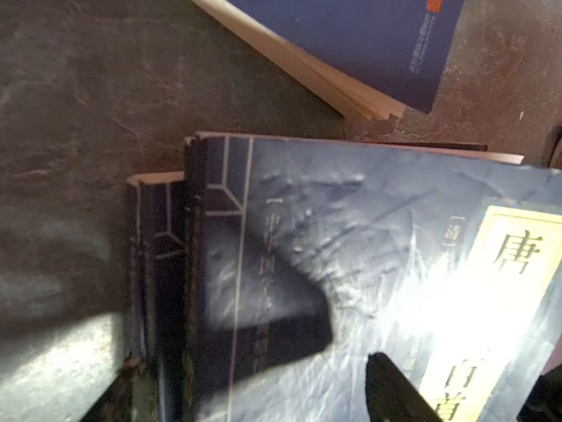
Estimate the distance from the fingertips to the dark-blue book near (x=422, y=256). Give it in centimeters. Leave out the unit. 5.8
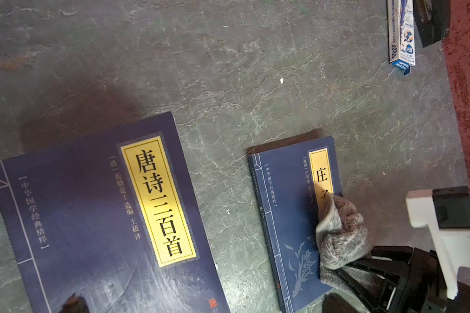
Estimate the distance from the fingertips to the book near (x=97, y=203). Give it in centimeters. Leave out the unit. 11.2
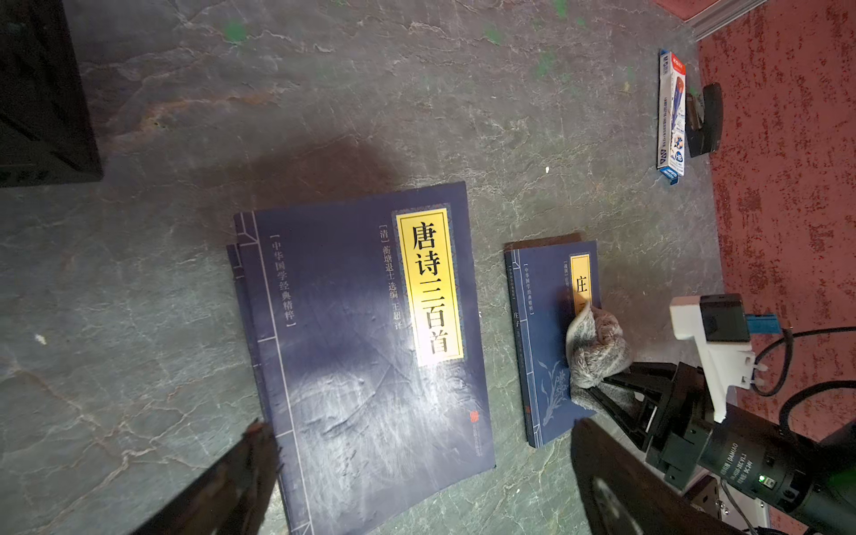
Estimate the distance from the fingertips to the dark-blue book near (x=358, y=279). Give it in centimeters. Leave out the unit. 10.1
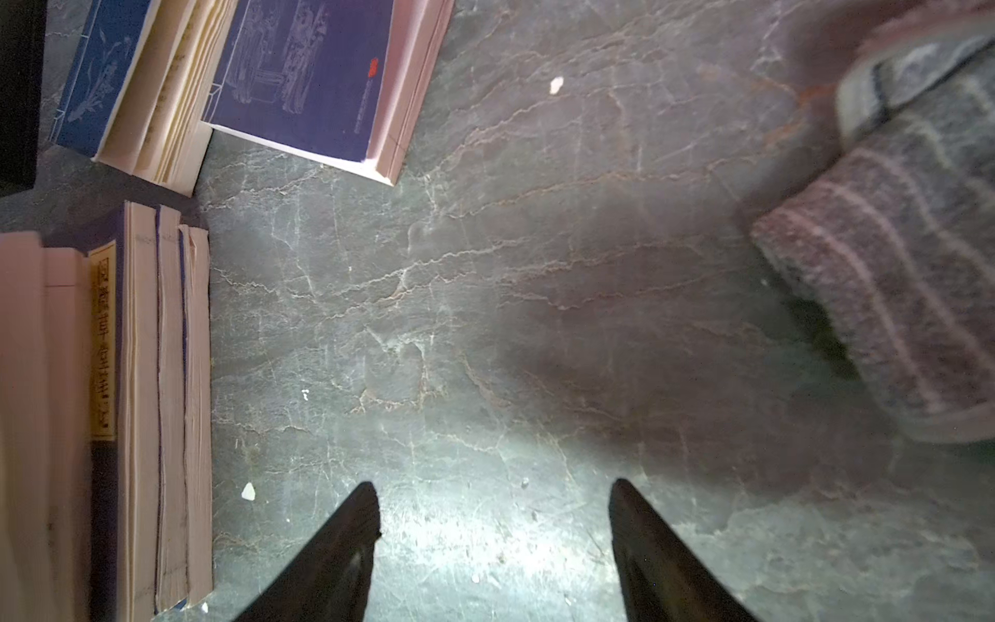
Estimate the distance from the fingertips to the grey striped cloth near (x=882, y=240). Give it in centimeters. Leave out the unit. 13.7
